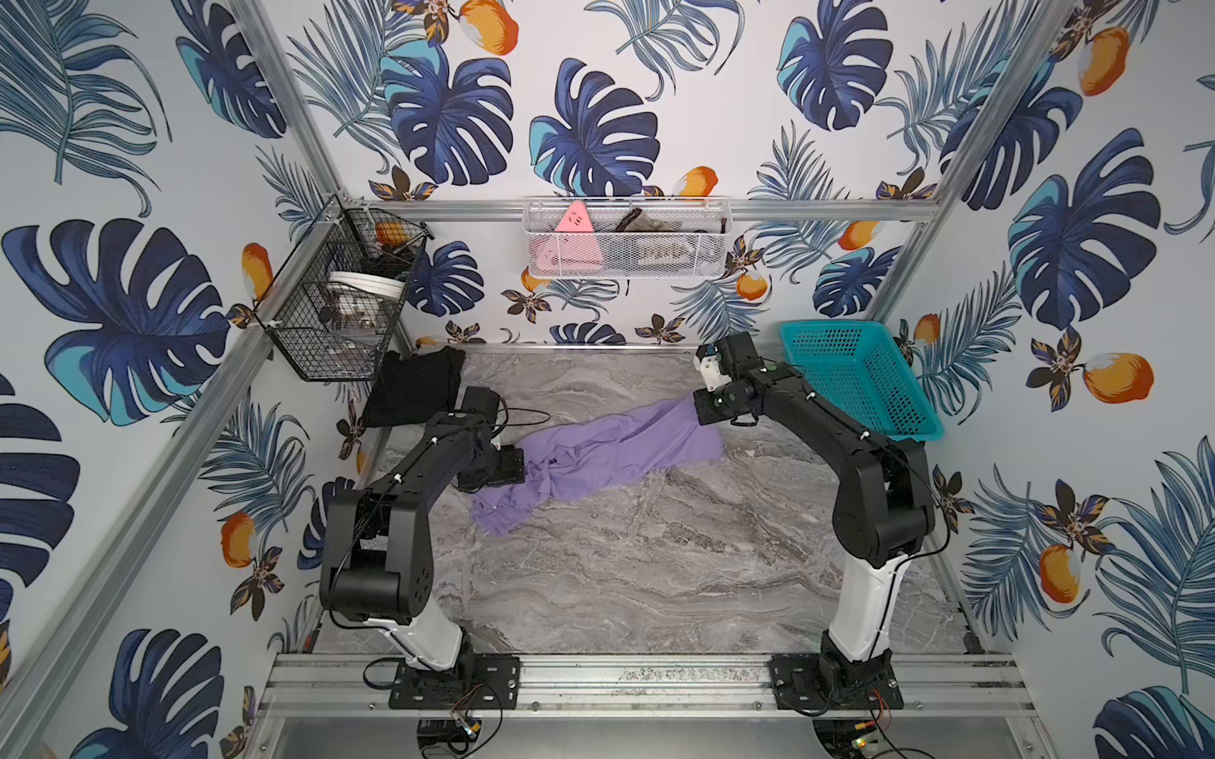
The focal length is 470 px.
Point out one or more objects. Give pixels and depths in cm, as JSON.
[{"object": "purple t-shirt", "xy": [562, 462], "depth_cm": 102.0}, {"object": "pink triangular item", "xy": [574, 247], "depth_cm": 88.3}, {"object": "folded black t-shirt", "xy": [427, 379], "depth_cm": 113.8}, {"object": "aluminium frame bar", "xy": [650, 207], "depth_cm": 94.2}, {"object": "white bowl in basket", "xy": [372, 284], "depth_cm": 81.4}, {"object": "black wire basket", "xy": [331, 317], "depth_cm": 94.8}]
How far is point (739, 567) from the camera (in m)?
0.89
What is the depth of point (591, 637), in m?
0.81
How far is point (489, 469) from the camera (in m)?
0.79
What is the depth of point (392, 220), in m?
0.94
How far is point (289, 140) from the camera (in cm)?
82.6
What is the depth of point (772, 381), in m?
0.69
